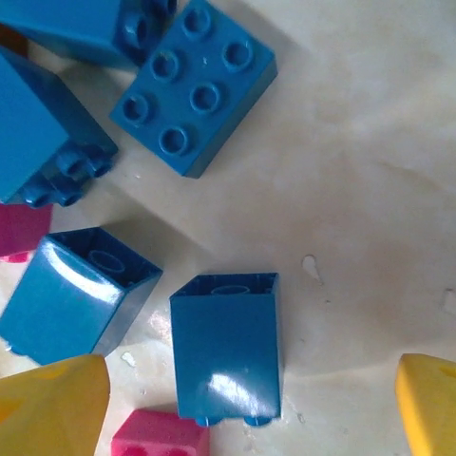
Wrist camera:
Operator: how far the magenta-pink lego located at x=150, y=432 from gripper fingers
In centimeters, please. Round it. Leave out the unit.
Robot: 7
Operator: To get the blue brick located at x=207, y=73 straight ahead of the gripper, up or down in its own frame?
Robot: up
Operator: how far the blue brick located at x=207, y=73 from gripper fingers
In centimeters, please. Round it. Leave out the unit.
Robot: 9
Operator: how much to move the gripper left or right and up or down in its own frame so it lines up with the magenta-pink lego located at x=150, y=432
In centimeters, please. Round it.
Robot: left: 4 and down: 5
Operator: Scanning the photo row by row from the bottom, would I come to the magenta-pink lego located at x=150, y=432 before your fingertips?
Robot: yes
